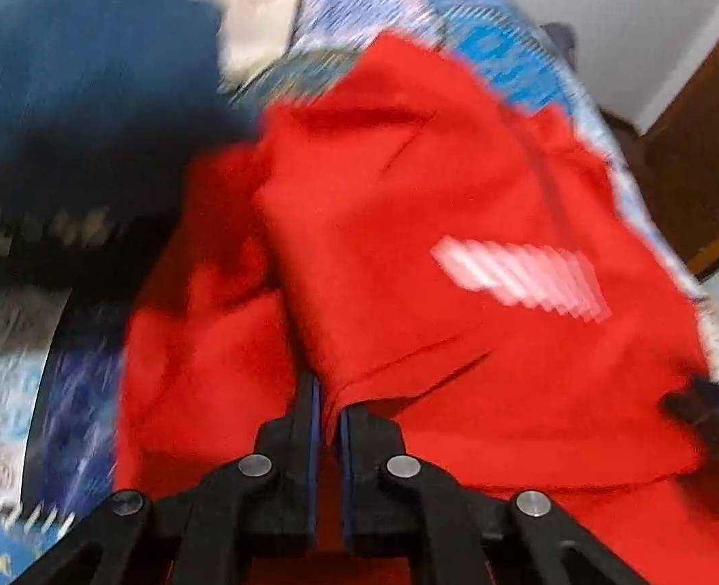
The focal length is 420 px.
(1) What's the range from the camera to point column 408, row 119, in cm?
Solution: 25.6 cm.
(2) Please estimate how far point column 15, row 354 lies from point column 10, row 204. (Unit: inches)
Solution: 4.5 in.
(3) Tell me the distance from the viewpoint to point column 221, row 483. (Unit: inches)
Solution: 2.7 in.
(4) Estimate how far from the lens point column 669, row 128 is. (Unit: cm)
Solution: 153.3 cm.
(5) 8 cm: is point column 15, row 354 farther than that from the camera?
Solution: Yes.
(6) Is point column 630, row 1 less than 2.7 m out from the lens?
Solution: Yes.
